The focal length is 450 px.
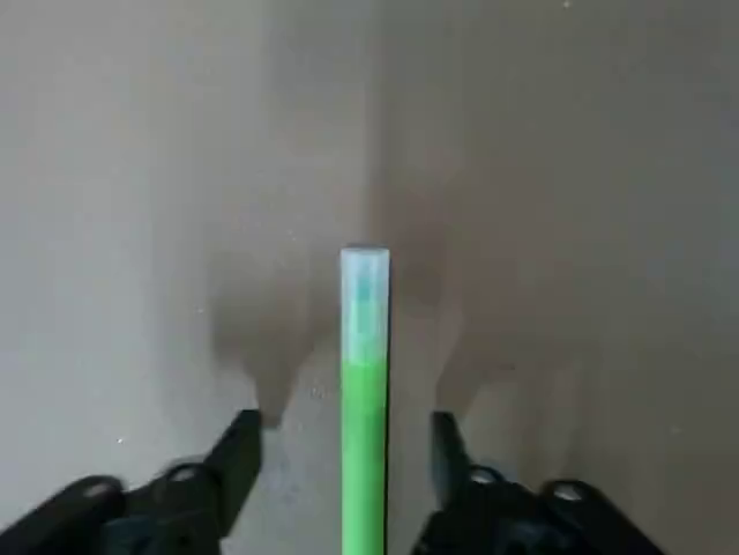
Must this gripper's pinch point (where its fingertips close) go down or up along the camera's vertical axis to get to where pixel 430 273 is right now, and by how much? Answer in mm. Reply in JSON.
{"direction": "up", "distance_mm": 54}

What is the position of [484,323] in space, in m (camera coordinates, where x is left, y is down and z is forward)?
(-0.038, 0.013, 0.152)

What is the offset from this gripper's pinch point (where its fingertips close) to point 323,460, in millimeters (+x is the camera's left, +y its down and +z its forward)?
(9, 15, 9)

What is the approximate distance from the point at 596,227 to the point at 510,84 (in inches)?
2.06

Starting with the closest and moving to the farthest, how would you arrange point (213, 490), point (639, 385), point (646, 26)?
point (213, 490), point (646, 26), point (639, 385)

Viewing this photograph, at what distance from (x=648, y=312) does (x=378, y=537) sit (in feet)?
0.40

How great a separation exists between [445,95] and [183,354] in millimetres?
123

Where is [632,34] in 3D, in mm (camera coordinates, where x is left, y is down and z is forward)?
(-77, -73, 130)

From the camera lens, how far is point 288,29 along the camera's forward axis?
0.13 metres

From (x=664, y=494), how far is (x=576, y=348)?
0.226ft

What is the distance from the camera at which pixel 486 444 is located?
0.532 feet

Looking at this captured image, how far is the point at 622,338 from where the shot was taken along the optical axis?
15.1 centimetres

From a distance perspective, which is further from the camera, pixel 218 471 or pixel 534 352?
pixel 534 352

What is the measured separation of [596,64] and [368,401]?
0.12 m

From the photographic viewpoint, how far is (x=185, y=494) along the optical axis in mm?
97

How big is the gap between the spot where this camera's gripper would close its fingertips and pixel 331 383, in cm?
1.7

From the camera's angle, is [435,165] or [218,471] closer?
[218,471]

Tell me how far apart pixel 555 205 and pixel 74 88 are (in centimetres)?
15.5

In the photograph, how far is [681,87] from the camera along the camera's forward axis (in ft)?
0.44

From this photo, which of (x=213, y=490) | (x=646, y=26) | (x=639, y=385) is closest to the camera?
(x=213, y=490)

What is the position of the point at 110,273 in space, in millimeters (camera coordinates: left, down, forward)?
(89, -4, 152)

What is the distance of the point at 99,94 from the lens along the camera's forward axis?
138 mm

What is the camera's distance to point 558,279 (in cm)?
14.8

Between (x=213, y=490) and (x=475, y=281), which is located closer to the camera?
(x=213, y=490)

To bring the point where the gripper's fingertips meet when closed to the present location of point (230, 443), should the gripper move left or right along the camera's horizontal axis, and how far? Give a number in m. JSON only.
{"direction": "left", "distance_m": 0.030}

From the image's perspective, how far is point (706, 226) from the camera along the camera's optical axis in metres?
0.14

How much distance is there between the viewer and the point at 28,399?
16.3 cm
